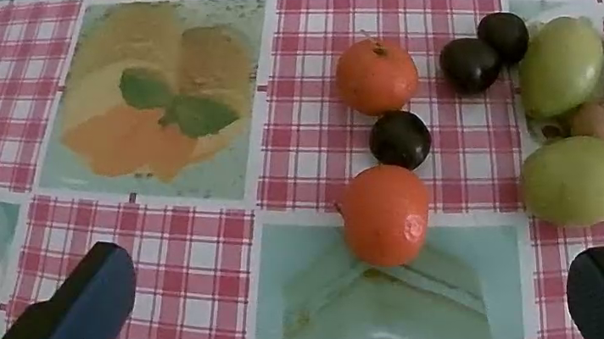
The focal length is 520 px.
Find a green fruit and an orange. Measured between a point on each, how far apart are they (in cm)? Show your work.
Green fruit: pixel (580, 180), depth: about 19.4 cm
Orange: pixel (382, 207), depth: about 19.2 cm
Gap across the image: about 8.2 cm
Depth gap = 19.4 - 19.2 = 0.2 cm
Distance = sqrt(gap across the image^2 + depth gap^2) = sqrt(8.2^2 + 0.2^2) = 8.2 cm
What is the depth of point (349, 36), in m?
0.268
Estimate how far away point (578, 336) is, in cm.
19.2
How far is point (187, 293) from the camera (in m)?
0.207
